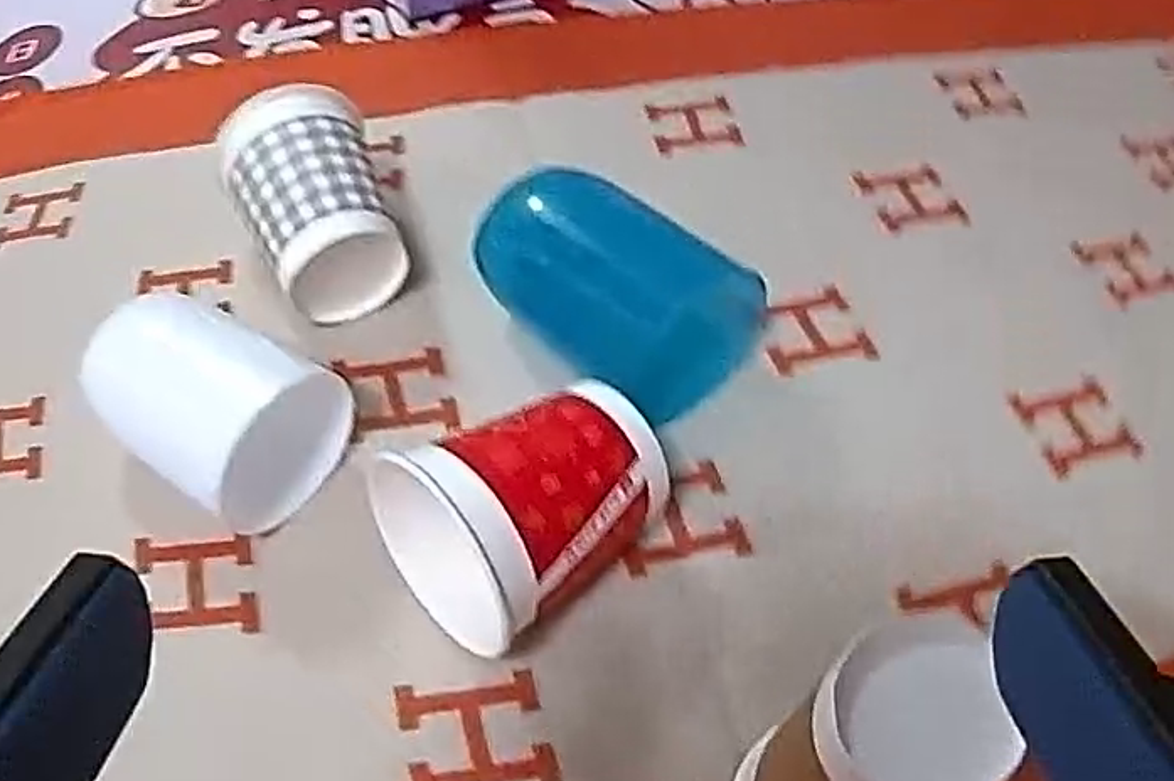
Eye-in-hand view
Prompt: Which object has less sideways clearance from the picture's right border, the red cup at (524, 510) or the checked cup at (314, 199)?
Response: the red cup

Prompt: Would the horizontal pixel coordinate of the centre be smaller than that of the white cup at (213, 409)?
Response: no

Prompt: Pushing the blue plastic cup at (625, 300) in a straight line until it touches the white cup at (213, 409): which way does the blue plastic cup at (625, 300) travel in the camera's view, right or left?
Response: left

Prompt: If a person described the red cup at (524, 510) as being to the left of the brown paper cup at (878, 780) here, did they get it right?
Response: yes

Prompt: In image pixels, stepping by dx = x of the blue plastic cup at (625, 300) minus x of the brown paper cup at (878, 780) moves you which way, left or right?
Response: left

